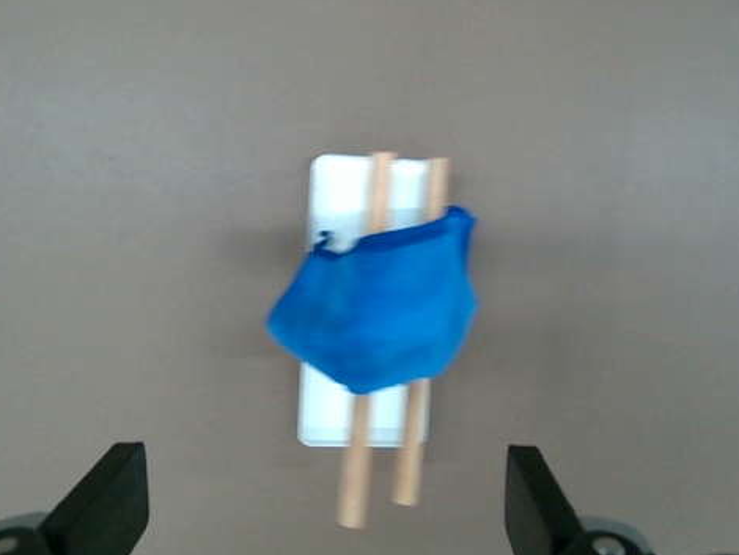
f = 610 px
Question: Estimate depth: point x=65, y=87. (in inches) Leave out the unit.
Answer: 18.1

Question: Depth to point x=499, y=403, please. (in inches) Leave out the unit.
Answer: 21.3

Question: How far is point x=326, y=442 from me, looking through this camera? (in inches) Leave out the unit.
Answer: 20.6

Question: How distant is point x=431, y=170 from point x=156, y=51? (in inches) Leave out the unit.
Answer: 9.3

Question: For this image, determine the depth of point x=599, y=62. (in inches) Leave out the unit.
Answer: 20.2

Question: What's the depth of point x=580, y=286 in this frame? (in inches) Leave out the unit.
Answer: 21.1

Question: How far does point x=499, y=403 sit from point x=599, y=62? (in inches) Leave out the unit.
Answer: 12.1

Question: Looking at this photo, what's the depth of point x=431, y=170? (in inches) Leave out the unit.
Answer: 19.5

